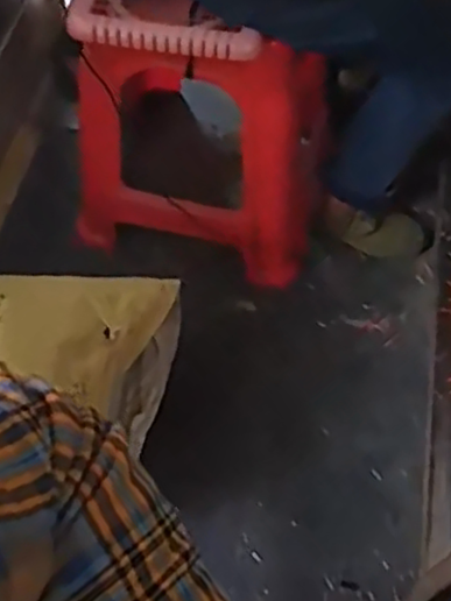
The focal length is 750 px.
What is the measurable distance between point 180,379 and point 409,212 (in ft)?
1.800

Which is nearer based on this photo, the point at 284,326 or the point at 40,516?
the point at 40,516

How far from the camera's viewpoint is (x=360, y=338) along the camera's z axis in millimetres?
1277

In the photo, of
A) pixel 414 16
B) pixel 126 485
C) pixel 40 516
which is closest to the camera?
pixel 40 516

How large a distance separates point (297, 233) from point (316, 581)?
0.547 metres

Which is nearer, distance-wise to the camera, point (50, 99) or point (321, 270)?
point (321, 270)

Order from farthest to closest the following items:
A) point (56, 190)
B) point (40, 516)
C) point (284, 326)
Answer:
point (56, 190)
point (284, 326)
point (40, 516)

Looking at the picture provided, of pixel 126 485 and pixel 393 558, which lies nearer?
pixel 126 485

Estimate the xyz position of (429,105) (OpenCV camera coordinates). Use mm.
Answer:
(292, -280, 1056)

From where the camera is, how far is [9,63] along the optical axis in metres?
1.444

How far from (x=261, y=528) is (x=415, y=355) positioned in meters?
0.413

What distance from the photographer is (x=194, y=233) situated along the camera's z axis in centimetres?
118.5

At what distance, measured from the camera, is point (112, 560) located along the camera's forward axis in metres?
0.265

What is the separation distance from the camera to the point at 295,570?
1050mm

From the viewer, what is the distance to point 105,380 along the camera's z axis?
93.2cm

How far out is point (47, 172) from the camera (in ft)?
4.727

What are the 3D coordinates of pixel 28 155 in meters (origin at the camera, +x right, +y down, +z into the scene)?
(-0.371, -0.276, 1.436)

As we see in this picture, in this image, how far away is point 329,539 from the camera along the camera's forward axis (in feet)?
3.541

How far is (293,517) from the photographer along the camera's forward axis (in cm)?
109.2

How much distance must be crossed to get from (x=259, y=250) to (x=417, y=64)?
1.239 feet

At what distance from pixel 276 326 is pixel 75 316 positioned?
1.265 ft

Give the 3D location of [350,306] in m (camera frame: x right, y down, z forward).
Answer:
(0.217, 0.010, 1.295)

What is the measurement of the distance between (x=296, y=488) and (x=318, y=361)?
20.9cm
